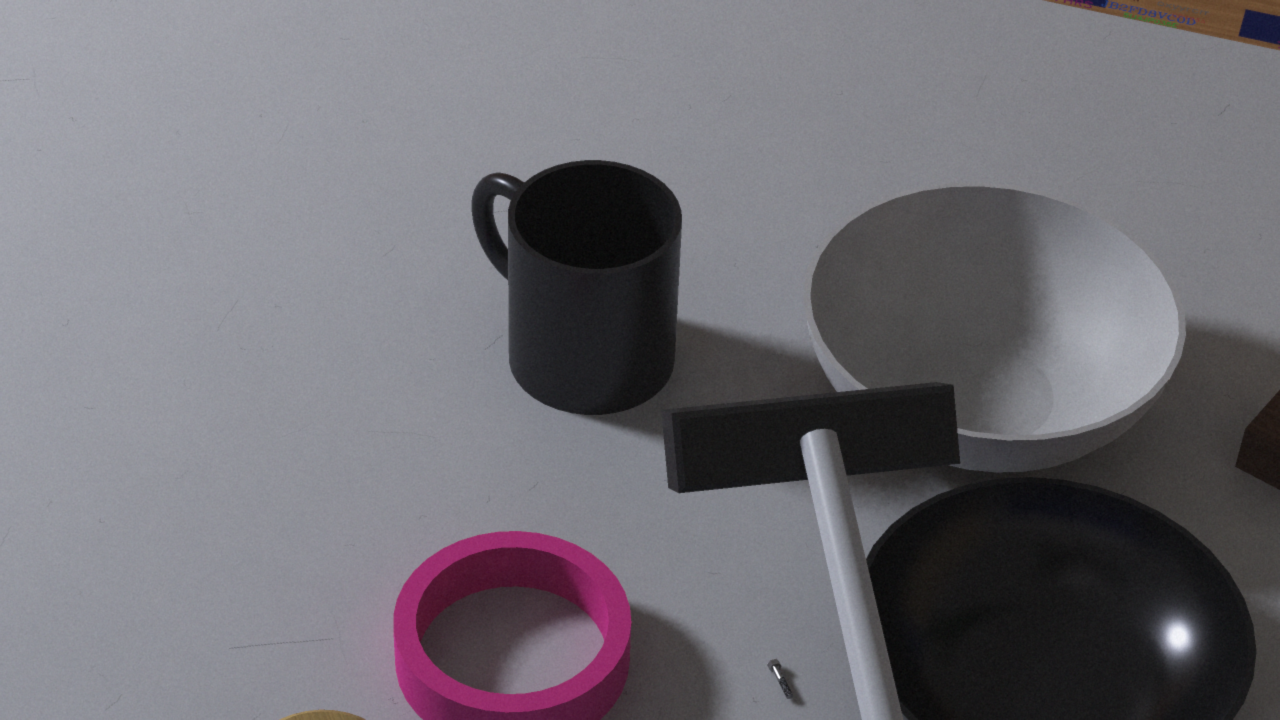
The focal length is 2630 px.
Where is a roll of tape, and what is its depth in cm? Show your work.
Location: (512, 569)
Opposite edges: (393, 625), (630, 625)
Size in the image = 630 - 393 = 237 px
Physical size: about 9.3 cm
Distance = focal length * physical size / size in the image = 2630 * 9.3 / 237 = 103.2 cm
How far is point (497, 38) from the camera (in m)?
1.352
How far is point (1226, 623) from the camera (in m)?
1.037
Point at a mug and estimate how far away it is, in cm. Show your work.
Location: (584, 312)
Opposite edges: (569, 162), (606, 413)
Size in the image = sqrt((606 - 569)^2 + (413 - 162)^2) = 254 px
Physical size: about 11.1 cm
Distance = focal length * physical size / size in the image = 2630 * 11.1 / 254 = 114.9 cm
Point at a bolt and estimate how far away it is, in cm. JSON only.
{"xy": [775, 668], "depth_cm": 105.0}
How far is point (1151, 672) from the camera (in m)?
1.051
